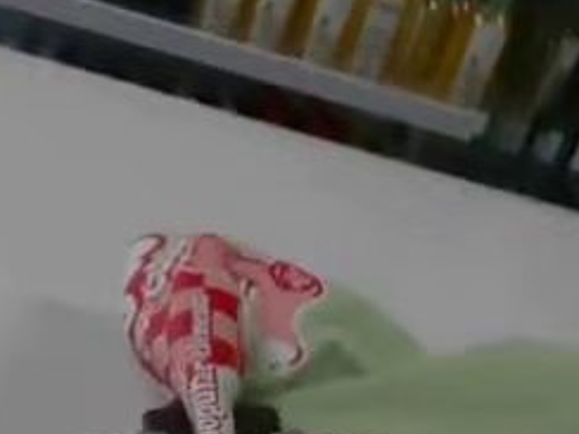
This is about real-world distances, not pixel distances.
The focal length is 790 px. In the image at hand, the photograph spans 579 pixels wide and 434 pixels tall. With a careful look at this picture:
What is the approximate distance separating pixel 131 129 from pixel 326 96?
0.662 metres

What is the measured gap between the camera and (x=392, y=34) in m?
1.109

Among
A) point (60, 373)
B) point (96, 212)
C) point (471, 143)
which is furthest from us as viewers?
point (471, 143)

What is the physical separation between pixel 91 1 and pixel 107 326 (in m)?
0.810

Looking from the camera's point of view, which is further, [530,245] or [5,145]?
[530,245]

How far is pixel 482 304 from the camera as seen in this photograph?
17.15 inches

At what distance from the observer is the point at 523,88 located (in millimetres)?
1109

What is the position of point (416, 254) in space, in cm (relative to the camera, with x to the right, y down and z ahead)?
(7.0, 2.2, 46.5)

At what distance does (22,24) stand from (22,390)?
110.2 centimetres

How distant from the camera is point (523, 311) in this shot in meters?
0.447

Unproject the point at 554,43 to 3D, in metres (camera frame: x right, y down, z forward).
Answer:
(0.330, -0.220, 1.066)

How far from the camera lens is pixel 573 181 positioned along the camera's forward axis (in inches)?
57.35

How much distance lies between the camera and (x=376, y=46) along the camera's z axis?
1115 mm

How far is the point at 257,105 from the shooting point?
1.262 m

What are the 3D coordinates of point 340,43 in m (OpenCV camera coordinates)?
(0.066, -0.240, 1.118)

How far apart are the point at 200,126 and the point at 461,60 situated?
69.5 cm

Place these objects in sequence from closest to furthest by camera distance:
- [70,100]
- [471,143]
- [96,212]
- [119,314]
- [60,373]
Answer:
[60,373] → [119,314] → [96,212] → [70,100] → [471,143]

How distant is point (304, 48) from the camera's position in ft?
3.636

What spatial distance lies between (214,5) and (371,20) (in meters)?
0.214

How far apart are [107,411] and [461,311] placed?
219 millimetres

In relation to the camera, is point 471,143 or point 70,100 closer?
point 70,100

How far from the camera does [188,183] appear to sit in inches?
17.53

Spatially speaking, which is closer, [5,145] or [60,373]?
[60,373]
